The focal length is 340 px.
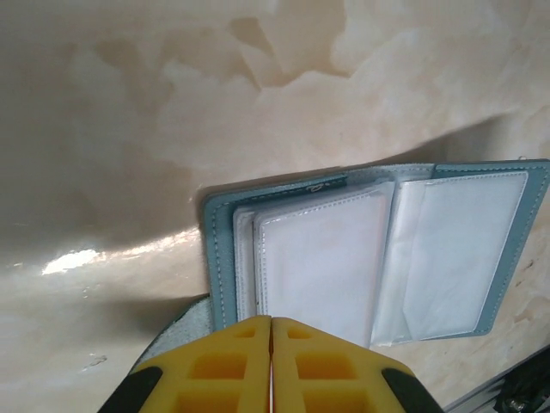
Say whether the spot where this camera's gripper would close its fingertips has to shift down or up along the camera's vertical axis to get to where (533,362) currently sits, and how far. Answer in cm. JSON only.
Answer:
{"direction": "down", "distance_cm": 11.9}

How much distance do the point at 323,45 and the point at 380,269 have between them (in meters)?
0.10

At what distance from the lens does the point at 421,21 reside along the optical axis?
0.402ft

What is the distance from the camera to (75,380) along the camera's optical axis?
119 millimetres

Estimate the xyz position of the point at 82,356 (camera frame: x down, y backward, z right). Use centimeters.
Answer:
(5.1, -11.6, -6.5)

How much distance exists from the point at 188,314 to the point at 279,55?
95mm

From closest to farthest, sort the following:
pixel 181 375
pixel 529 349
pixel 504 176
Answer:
1. pixel 181 375
2. pixel 504 176
3. pixel 529 349

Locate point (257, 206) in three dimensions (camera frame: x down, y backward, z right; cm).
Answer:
(-0.1, -11.5, -0.4)

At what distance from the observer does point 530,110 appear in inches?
6.79

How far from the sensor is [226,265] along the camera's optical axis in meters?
0.12

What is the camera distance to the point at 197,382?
60 mm

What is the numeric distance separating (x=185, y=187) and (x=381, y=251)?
9.0cm

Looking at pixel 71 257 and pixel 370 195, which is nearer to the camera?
pixel 71 257

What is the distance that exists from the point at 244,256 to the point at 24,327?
7.2cm

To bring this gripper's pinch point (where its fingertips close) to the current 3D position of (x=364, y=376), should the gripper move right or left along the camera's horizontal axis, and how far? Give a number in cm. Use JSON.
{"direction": "right", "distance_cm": 1.7}

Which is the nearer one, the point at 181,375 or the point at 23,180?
the point at 181,375

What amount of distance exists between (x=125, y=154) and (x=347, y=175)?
81 mm

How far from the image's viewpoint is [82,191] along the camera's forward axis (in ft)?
0.31

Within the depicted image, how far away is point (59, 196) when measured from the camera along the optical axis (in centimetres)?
9.4

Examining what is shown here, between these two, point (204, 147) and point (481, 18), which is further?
point (481, 18)

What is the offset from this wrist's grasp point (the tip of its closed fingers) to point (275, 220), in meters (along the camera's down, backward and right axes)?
(-0.030, -0.023, 0.001)

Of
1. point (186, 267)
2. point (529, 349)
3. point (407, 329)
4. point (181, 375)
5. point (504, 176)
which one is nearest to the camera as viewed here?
point (181, 375)

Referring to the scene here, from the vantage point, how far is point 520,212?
15.6 centimetres

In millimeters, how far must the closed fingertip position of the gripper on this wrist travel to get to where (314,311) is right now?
54

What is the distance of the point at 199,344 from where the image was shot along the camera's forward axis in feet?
0.24

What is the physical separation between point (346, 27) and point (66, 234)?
0.11 m

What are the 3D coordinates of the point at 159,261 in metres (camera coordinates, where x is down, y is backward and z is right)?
(0.018, -0.115, -0.037)
